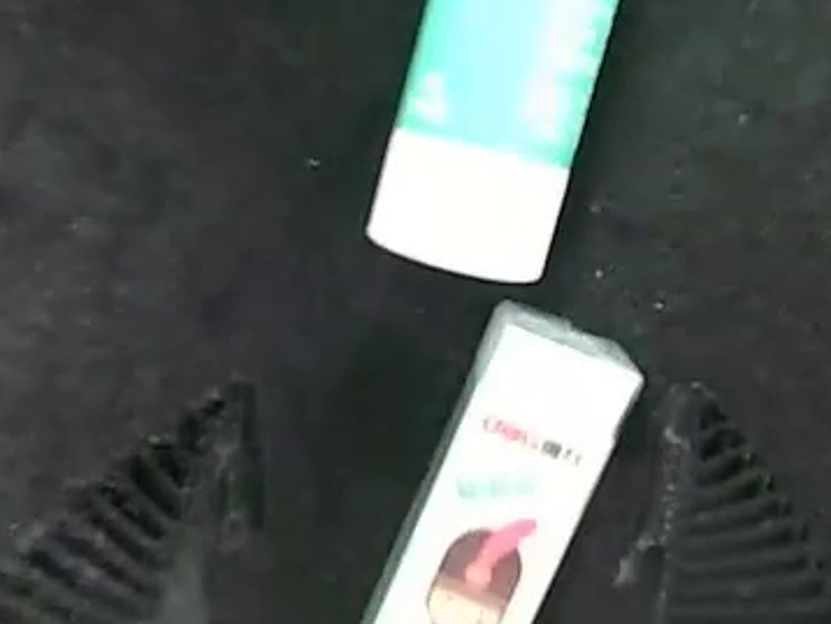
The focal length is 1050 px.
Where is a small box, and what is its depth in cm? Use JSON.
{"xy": [548, 390], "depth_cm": 12.1}
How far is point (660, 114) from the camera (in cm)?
12.7
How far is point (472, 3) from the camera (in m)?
0.113
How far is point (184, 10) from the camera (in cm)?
13.3
